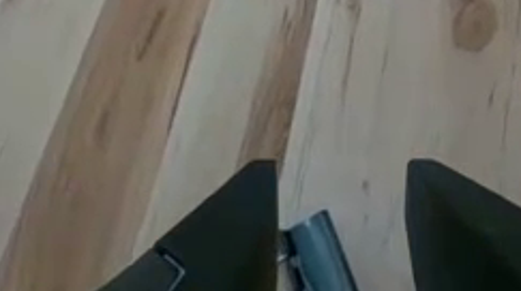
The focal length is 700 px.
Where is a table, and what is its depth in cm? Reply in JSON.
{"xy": [502, 5], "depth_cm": 29.8}
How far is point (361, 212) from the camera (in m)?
0.25
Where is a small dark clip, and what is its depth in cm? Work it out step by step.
Location: (322, 270)
Edge pixels: (290, 280), (346, 259)
Span in the image = √((346 - 290)² + (280 - 259)²) = 60 px
Real span ≈ 2.0 cm
Depth = focal length · real span / span in the image = 700 · 2.0 / 60 = 23.3 cm
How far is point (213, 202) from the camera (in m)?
0.09
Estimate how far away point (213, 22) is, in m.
0.29
